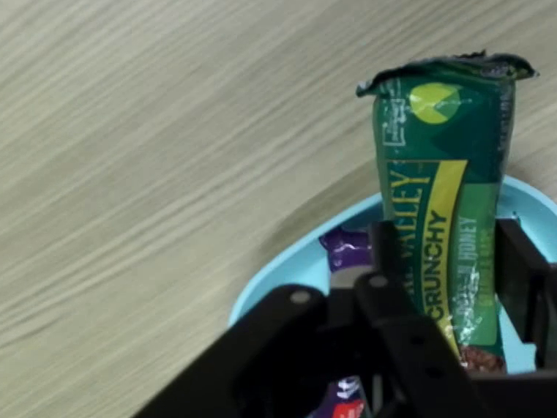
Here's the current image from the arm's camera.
- viewer distance to the point at x=66, y=59: 28.3 centimeters
- viewer distance to the point at x=6, y=247: 31.7 centimeters
- viewer distance to the point at x=206, y=53: 26.7 centimeters
- viewer distance to the point at x=477, y=307: 15.7 centimeters
